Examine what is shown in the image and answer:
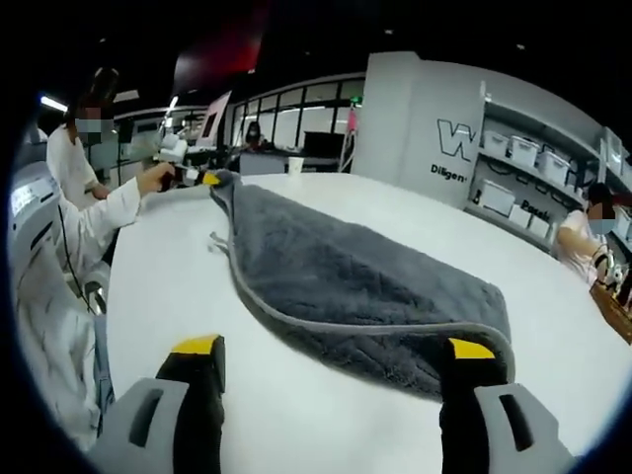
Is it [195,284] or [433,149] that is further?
[433,149]

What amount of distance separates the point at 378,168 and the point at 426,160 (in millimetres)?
682

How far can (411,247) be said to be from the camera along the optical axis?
1.256ft

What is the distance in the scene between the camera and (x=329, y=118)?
380.2 cm

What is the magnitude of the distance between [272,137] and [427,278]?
19.513ft

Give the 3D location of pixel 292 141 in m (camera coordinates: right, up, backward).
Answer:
(-0.826, 2.555, -4.634)

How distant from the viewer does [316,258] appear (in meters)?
0.288

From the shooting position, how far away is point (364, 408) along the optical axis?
0.115 metres

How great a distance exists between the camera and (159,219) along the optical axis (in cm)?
34.3

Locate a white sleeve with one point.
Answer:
(120, 204)

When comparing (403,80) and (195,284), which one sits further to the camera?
(403,80)

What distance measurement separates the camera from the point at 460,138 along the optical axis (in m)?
1.969

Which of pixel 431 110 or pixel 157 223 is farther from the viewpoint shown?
pixel 431 110

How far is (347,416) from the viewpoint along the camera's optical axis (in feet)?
0.358

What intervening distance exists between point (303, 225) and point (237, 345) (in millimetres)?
261

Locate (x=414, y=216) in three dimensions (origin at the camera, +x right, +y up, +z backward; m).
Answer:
(0.266, 0.089, -0.593)

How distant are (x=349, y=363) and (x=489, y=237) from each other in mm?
705

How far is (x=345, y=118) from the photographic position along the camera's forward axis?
3571 millimetres
